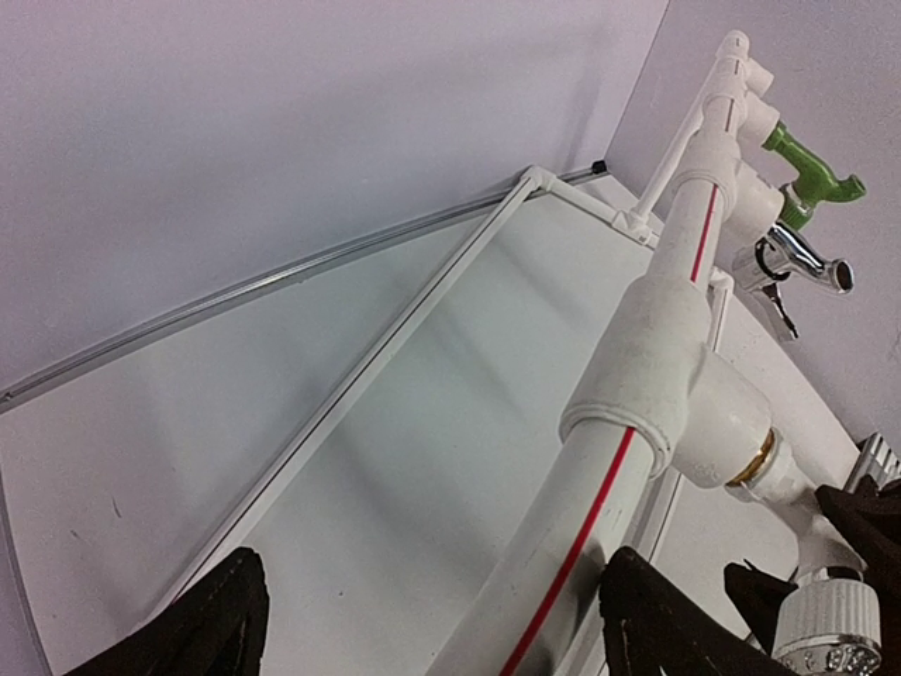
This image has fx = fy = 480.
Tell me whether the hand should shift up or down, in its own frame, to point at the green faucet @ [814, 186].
Shift up.
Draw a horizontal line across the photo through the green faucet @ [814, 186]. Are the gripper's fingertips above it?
No.
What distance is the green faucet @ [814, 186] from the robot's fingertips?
It's 40.4 cm.
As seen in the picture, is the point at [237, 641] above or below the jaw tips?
In the picture, the point at [237, 641] is below the jaw tips.
